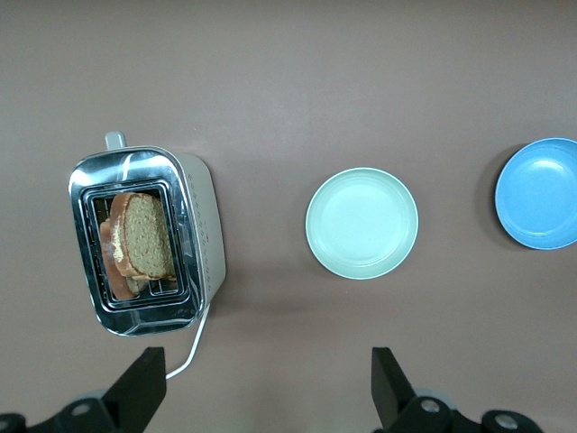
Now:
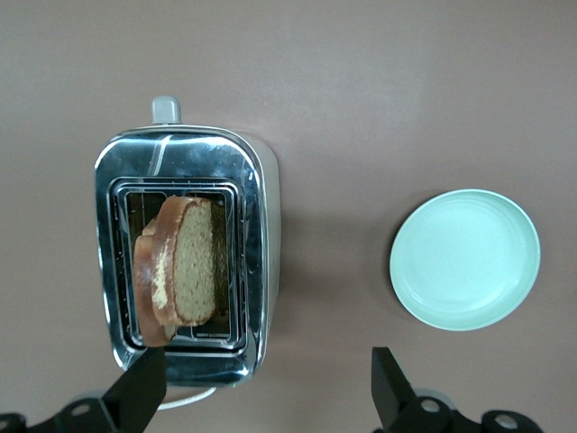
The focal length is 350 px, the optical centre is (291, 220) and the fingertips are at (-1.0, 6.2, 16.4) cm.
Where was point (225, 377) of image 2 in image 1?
[179, 322]
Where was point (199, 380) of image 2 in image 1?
[161, 326]
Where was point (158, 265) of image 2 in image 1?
[114, 233]
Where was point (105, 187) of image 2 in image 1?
[77, 195]
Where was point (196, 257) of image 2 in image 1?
[143, 232]
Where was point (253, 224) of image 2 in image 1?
[180, 205]
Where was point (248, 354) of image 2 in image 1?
[193, 300]
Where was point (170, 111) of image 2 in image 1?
[118, 141]
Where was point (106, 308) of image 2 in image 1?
[87, 283]
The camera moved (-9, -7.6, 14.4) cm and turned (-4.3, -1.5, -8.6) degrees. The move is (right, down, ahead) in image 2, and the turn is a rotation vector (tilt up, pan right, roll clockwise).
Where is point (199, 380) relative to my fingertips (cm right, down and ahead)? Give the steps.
In image 1: (161, 326)
Lens distortion: small
Corrected for the turn = (161, 326) rotated by (4.3, 1.5, 8.6) degrees = (161, 278)
Shift in y = 278 - 380 = -102 px
Pixels from centre = 278 - 220 = 58 px
Depth = (focal length * move down - pixels from centre * move ahead) / shift = (350 * (-7.6) - 58 * 14.4) / (-102) = (-2660 - 835.2) / (-102) = -3495.2 / (-102) = 34.3 cm
Right of the camera = (x - centre x) * depth / focal length = (199 - 291) * 34.3 / 350 = -9.0 cm
Down from the camera = (y - centre y) * depth / focal length = (380 - 220) * 34.3 / 350 = 15.7 cm
Offset = (right, down, depth) - fingertips = (-9.0, 15.7, 34.3) - (-1.0, 6.2, 16.4) = (-8.0, 9.5, 17.9) cm
Would closing now pinch that exact spot? no
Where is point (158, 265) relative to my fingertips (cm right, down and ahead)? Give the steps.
In image 1: (114, 233)
Lens distortion: small
Corrected for the turn = (114, 233) rotated by (4.3, 1.5, 8.6) degrees = (127, 181)
Shift in y = 181 - 265 = -84 px
Pixels from centre = 181 - 220 = -39 px
Depth = (focal length * move down - pixels from centre * move ahead) / shift = (350 * (-7.6) - (-39) * 14.4) / (-84) = (-2660 - (-561.6)) / (-84) = -2098.4 / (-84) = 25.0 cm
Right of the camera = (x - centre x) * depth / focal length = (158 - 291) * 25.0 / 350 = -9.5 cm
Down from the camera = (y - centre y) * depth / focal length = (265 - 220) * 25.0 / 350 = 3.2 cm
Offset = (right, down, depth) - fingertips = (-9.5, 3.2, 25.0) - (-1.0, 6.2, 16.4) = (-8.5, -3.0, 8.6) cm
Would closing now pinch that exact spot? no
